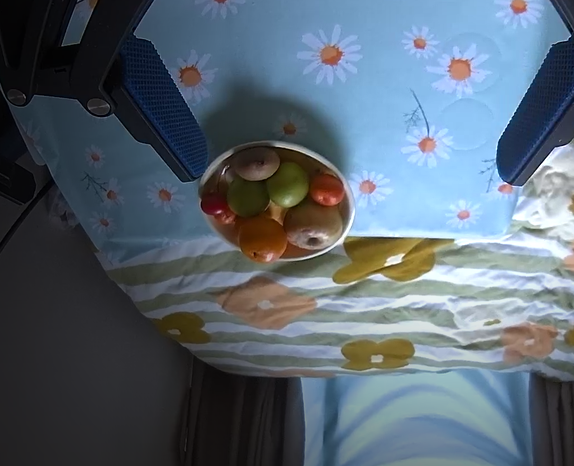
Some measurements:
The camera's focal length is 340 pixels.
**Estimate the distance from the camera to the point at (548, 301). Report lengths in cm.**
82.8 cm

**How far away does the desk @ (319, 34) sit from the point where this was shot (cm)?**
30.2 cm

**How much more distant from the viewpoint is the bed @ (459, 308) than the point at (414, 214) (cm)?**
44.9 cm

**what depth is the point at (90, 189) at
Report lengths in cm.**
48.9 cm

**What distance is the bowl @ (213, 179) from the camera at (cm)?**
43.3 cm

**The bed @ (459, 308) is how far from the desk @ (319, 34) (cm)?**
87.4 cm

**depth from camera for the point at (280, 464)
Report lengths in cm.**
127.1 cm

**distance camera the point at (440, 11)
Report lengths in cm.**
25.8 cm

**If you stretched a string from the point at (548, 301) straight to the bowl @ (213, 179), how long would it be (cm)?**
101.8 cm

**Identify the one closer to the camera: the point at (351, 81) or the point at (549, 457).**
The point at (351, 81)

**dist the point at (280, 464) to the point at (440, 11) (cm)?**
160.4 cm

